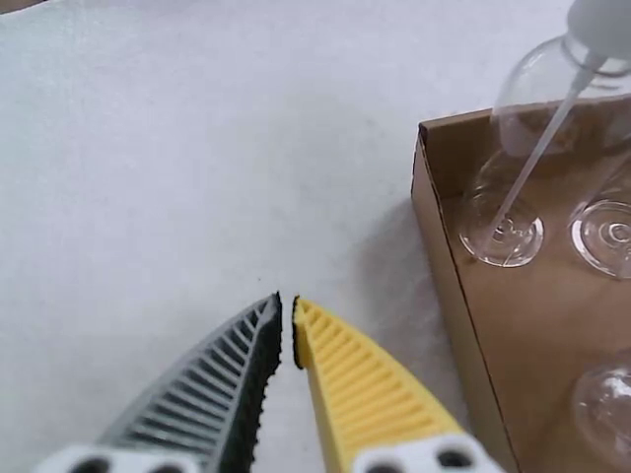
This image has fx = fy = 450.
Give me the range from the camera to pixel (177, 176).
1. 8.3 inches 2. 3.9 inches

1

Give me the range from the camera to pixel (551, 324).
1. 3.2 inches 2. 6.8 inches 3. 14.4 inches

2

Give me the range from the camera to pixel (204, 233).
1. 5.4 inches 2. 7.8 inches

2

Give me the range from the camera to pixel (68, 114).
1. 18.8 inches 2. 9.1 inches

2

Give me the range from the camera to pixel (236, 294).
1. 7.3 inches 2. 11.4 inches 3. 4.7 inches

1

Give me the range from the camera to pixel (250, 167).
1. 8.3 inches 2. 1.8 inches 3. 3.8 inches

1

